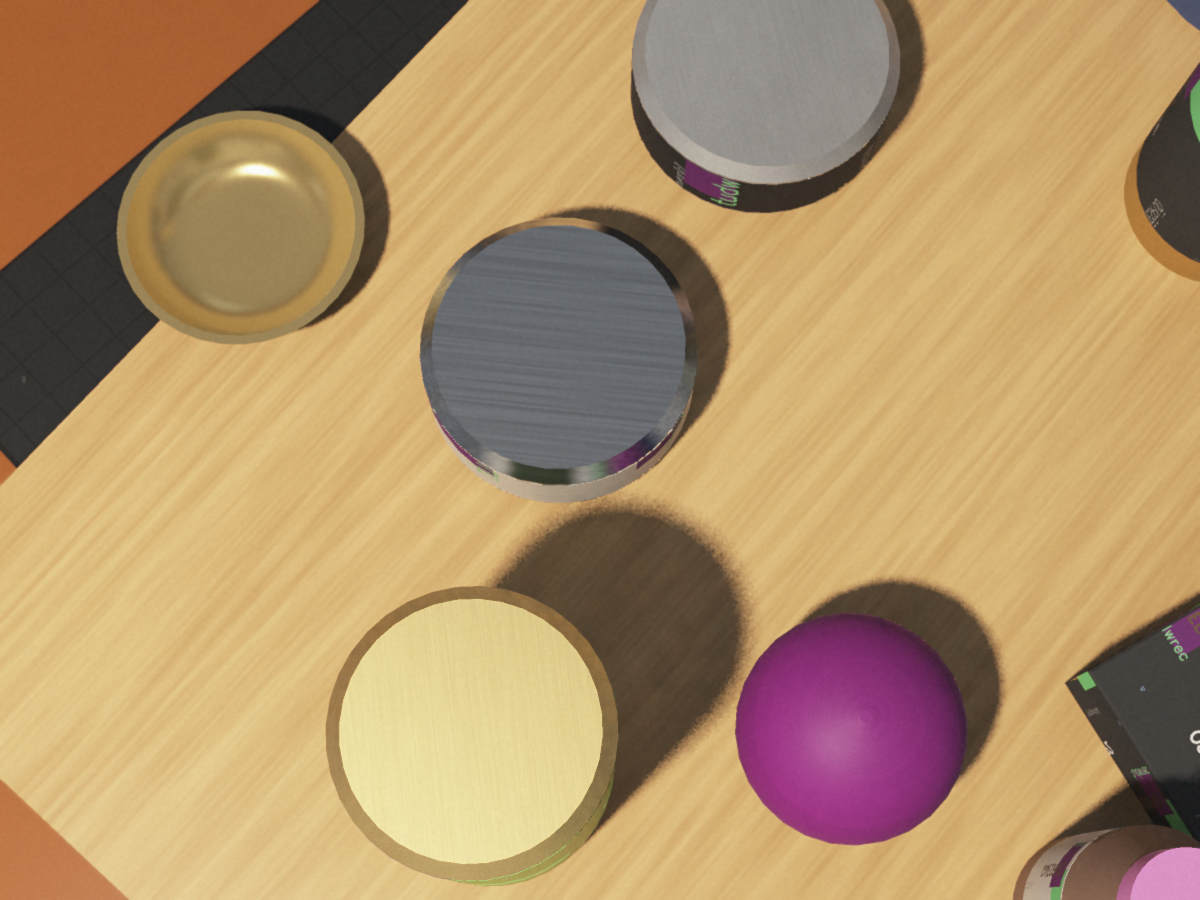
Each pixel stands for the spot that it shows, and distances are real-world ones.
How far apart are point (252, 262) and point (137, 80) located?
84.0 cm

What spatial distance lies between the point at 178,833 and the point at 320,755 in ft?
0.158

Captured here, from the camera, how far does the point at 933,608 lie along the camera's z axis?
1.975ft

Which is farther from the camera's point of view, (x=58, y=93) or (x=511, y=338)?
(x=58, y=93)

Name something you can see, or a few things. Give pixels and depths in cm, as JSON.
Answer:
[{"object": "bowl", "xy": [240, 227], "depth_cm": 62.6}]

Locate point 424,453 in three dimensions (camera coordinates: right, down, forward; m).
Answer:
(-0.056, 0.001, 0.613)

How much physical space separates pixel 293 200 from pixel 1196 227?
0.285 metres

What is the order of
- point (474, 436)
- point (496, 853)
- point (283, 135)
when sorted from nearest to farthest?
point (496, 853) < point (474, 436) < point (283, 135)

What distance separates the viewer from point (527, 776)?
1.577 ft

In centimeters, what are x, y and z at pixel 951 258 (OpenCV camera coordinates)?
(11.4, -6.2, 62.9)

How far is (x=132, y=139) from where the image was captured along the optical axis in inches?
54.93

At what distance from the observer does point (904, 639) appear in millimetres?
546

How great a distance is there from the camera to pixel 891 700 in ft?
1.738

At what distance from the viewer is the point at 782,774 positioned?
0.537 meters

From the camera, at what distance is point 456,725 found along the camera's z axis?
484 millimetres

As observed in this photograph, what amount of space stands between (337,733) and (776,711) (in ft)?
0.416

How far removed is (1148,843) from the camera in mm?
502

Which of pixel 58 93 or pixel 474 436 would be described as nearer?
pixel 474 436
